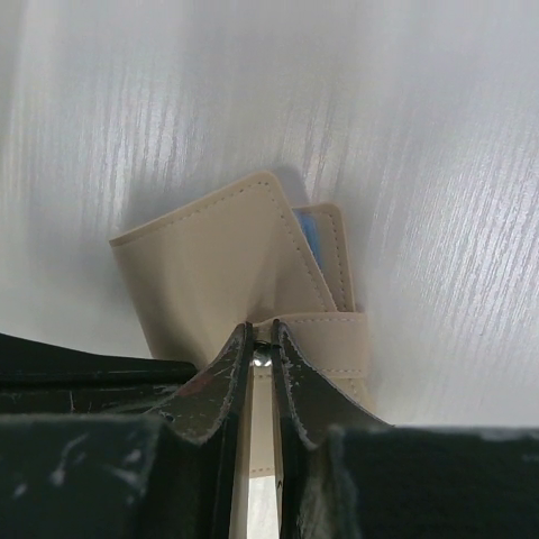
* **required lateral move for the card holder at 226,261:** Left
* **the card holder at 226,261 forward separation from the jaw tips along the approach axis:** 19 mm
